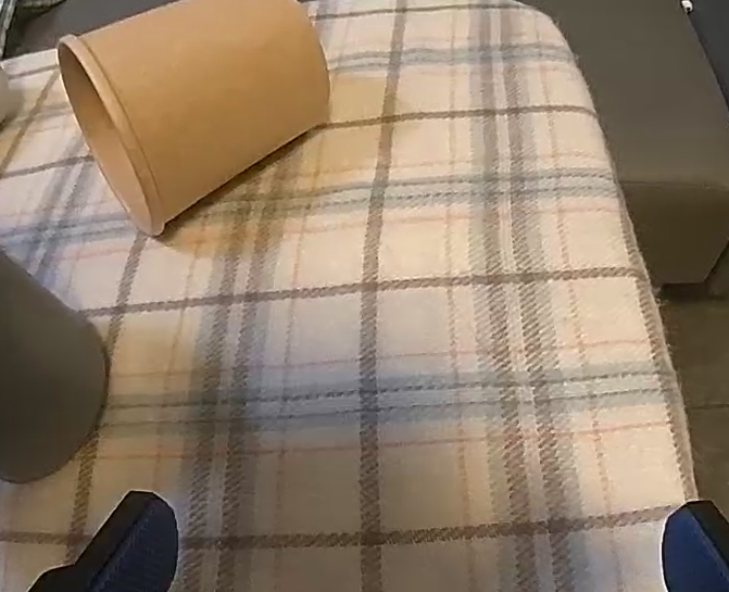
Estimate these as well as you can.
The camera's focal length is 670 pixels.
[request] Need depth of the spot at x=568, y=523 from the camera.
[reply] The camera is 18.8 cm from the spot at x=568, y=523.
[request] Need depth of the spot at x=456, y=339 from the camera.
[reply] The camera is 23.0 cm from the spot at x=456, y=339.
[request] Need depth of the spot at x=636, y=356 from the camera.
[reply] The camera is 21.7 cm from the spot at x=636, y=356.
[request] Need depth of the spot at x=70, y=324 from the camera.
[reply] The camera is 21.4 cm from the spot at x=70, y=324.
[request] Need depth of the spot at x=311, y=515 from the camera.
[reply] The camera is 20.0 cm from the spot at x=311, y=515.
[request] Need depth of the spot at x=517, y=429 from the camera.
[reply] The camera is 20.8 cm from the spot at x=517, y=429.
